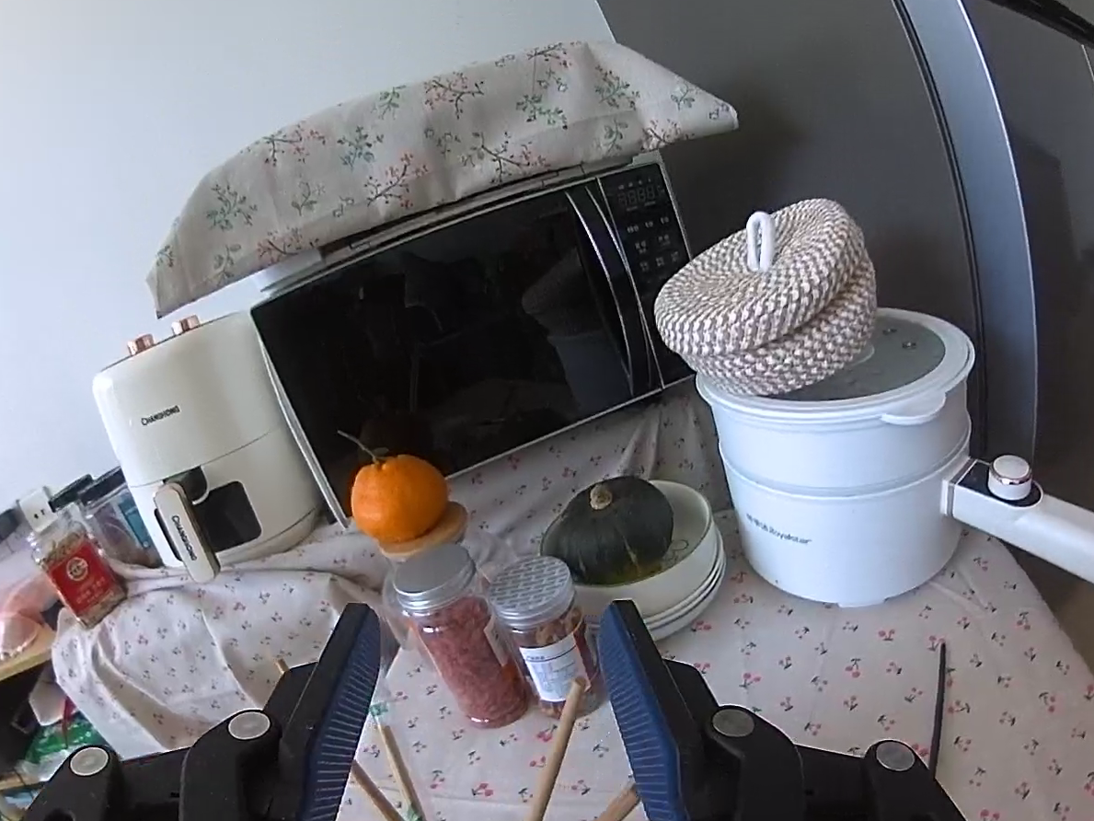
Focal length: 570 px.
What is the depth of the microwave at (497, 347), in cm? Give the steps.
Real size ≈ 25.7 cm
Opposite edges: (441, 209), (536, 441)
Size in the image = √((536 - 441)² + (441 - 209)²) = 251 px
Depth = focal length × real size / size in the image = 570 × 25.7 / 251 = 58.4 cm
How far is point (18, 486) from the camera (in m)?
0.79
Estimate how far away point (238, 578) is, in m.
0.61
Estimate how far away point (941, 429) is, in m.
0.29
